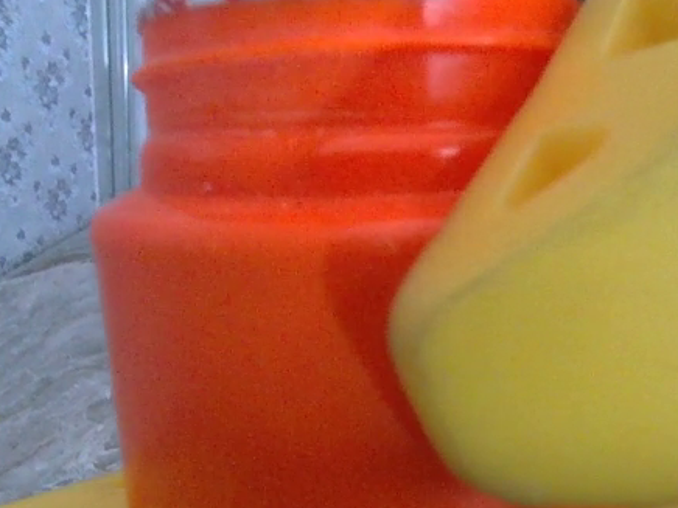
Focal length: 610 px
[request] How far from the camera would you say pixel (58, 168) is? Use a full sentence.
[reply] Pixel (58, 168) appears at a camera distance of 700 mm.
[request] How far from the camera would you say pixel (95, 292) is? Use a full sentence.
[reply] Pixel (95, 292) appears at a camera distance of 630 mm.
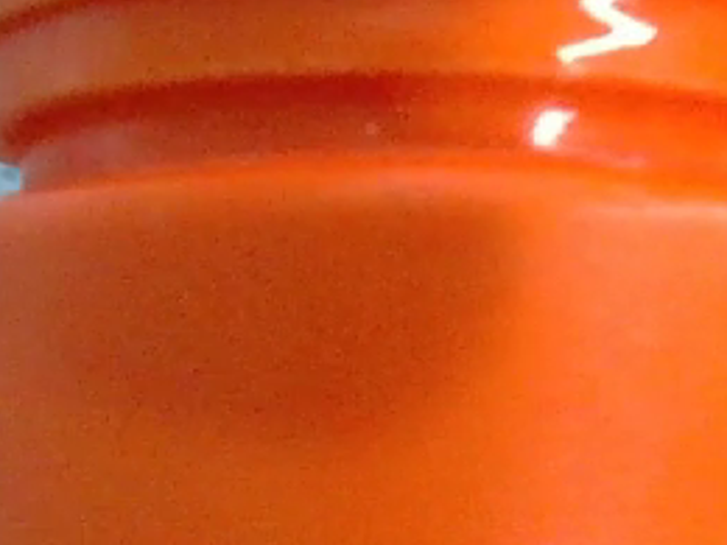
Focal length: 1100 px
[request] How far from the camera would you say pixel (557, 442) is? Use a full sentence.
[reply] Pixel (557, 442) appears at a camera distance of 48 mm.
[request] How far from the camera would you say pixel (356, 278) is? Use a full sentence.
[reply] Pixel (356, 278) appears at a camera distance of 48 mm.
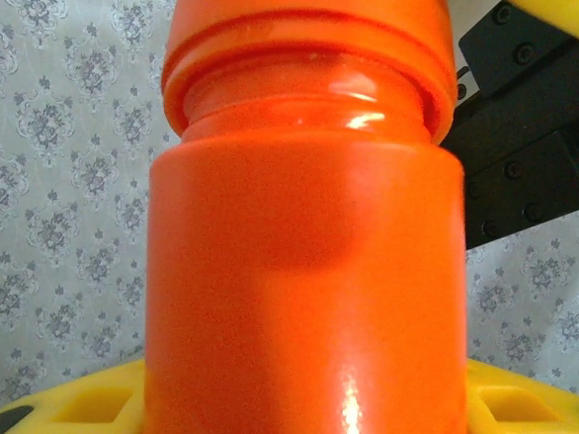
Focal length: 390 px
[request] How far from the camera would you say pixel (81, 196) is? Use a full sentence.
[reply] Pixel (81, 196) appears at a camera distance of 510 mm.
[request] How far from the camera would you say pixel (68, 380) is? Use a full sentence.
[reply] Pixel (68, 380) appears at a camera distance of 556 mm.
